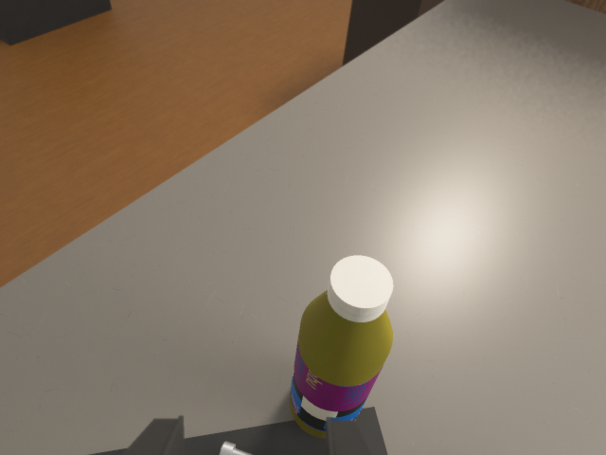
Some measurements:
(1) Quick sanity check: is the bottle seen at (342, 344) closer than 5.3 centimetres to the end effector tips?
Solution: no
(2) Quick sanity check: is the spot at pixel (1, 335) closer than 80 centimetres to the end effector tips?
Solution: yes
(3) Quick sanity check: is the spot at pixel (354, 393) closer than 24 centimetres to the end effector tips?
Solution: yes
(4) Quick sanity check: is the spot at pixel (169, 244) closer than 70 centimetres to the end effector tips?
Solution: yes
